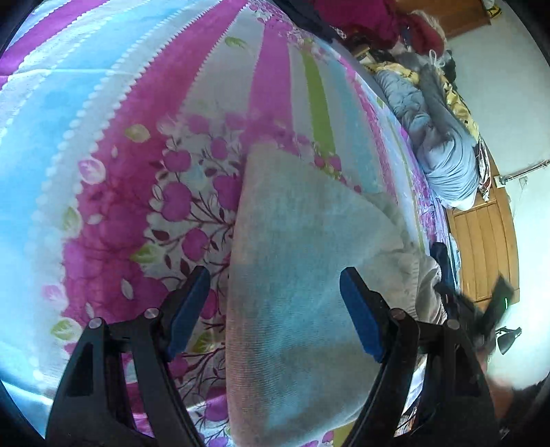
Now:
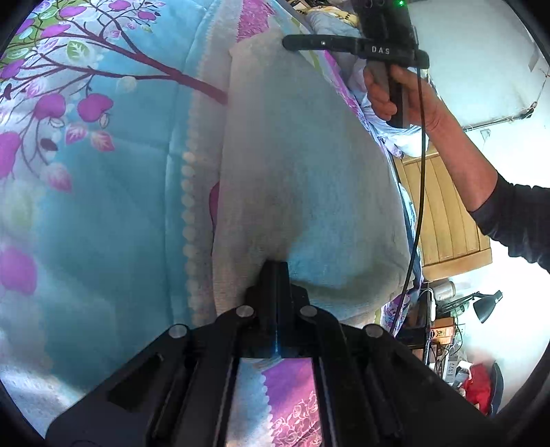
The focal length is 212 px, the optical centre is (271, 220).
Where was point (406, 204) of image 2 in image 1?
[454, 251]
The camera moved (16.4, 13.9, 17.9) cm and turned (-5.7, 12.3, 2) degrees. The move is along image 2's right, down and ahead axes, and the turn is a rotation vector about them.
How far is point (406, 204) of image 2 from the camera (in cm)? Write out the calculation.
Match in image 1: (454, 251)
Lens distortion: too large to triangulate
Depth by eye ≈ 95.3 cm
